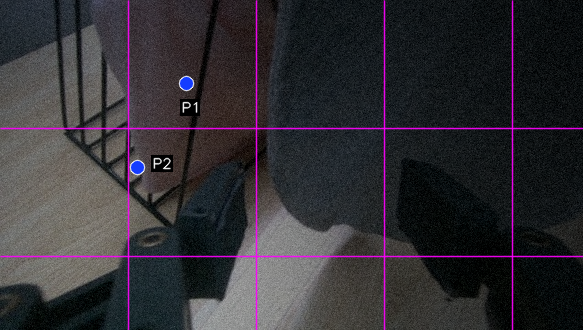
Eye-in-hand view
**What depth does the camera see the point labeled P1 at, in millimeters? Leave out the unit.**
168

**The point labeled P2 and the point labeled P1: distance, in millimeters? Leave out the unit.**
134

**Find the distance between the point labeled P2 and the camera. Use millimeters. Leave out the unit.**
266

